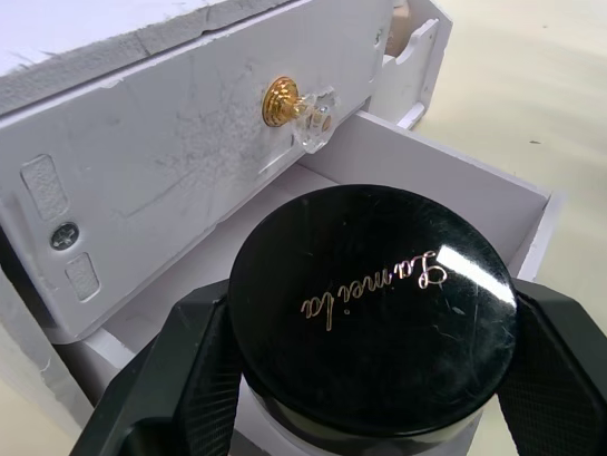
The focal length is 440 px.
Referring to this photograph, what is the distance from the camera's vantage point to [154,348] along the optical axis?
6.8 cm

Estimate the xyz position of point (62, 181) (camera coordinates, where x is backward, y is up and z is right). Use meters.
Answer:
(-0.076, 0.008, -0.041)

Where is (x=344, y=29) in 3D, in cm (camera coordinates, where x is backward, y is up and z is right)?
(-14.3, 6.4, 1.3)

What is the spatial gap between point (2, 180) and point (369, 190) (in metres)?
0.062

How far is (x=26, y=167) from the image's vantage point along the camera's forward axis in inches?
2.74

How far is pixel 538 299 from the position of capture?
0.074m

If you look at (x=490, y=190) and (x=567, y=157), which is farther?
(x=567, y=157)

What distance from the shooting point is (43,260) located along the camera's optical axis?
0.078 m

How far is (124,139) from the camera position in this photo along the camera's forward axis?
0.274 ft

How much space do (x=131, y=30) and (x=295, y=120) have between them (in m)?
0.046

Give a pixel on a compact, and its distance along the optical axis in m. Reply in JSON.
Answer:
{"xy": [374, 316], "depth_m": 0.071}

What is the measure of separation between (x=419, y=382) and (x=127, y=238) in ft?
0.213

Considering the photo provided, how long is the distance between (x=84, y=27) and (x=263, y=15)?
4.2cm

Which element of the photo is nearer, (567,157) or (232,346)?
(232,346)

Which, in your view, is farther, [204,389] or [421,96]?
[421,96]

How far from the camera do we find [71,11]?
8.9cm

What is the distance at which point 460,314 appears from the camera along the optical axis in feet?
0.234

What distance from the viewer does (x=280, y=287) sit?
0.075 meters
